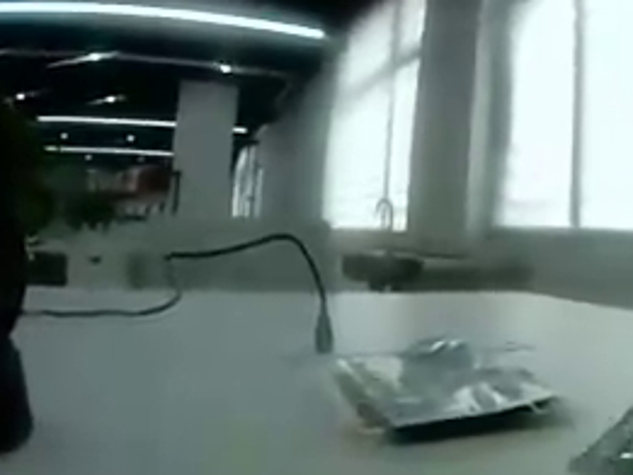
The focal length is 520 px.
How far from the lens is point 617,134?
1581mm

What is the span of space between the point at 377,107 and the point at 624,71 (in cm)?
221.8

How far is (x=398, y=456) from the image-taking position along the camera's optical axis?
0.903ft

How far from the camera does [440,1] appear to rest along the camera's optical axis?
108.09 inches

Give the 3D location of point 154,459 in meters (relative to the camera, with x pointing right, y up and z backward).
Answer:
(-0.107, -0.123, -0.277)

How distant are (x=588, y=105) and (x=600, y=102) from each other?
6.5cm

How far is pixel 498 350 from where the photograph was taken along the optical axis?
1.884ft

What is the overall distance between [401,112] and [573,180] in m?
1.608

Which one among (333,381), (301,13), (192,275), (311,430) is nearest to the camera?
(311,430)

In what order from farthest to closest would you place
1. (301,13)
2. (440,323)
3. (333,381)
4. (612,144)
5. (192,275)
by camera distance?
(301,13) > (612,144) > (192,275) > (440,323) > (333,381)

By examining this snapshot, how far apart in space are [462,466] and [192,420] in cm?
19.7

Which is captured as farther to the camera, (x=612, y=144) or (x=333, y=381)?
(x=612, y=144)

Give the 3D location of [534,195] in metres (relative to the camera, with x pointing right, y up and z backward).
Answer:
(0.920, 0.193, -2.043)

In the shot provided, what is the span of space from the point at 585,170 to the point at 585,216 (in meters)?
0.181

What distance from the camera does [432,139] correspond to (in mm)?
2750

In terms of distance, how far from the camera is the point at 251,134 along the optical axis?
564.3cm

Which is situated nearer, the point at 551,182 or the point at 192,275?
the point at 192,275

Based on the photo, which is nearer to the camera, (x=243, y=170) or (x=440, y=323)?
(x=440, y=323)

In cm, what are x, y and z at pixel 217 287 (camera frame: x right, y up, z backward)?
(-24.3, -11.1, -121.4)

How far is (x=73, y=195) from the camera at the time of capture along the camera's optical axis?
4.658m

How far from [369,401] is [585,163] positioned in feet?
5.702

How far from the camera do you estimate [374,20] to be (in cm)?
378.9

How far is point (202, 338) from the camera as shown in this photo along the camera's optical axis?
2.305 feet
